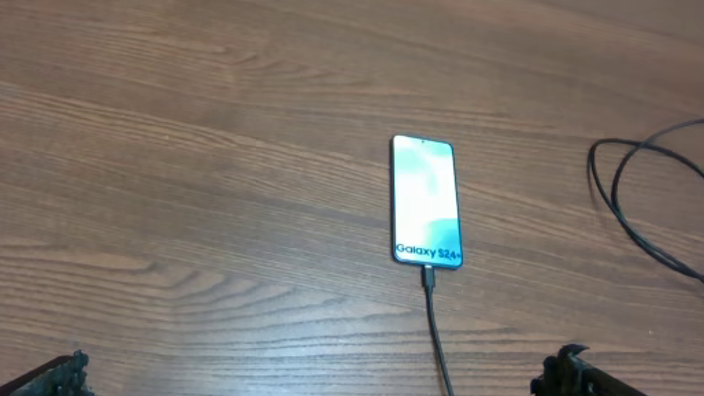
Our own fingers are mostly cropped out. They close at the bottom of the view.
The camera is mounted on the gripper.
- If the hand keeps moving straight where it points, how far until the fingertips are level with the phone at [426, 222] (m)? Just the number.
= 0.358
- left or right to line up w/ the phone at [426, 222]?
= right
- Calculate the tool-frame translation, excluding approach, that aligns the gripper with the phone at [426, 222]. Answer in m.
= right: 0.134 / down: 0.136
